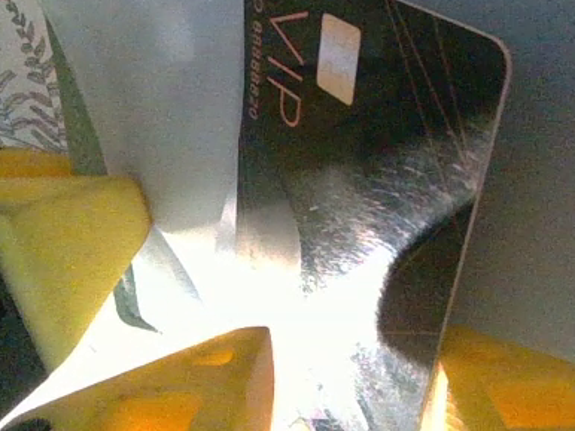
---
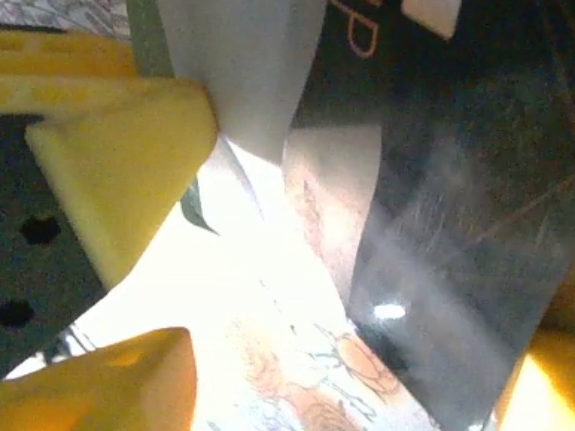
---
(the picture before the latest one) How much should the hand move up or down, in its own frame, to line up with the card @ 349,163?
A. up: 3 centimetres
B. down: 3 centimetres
A. up: 3 centimetres
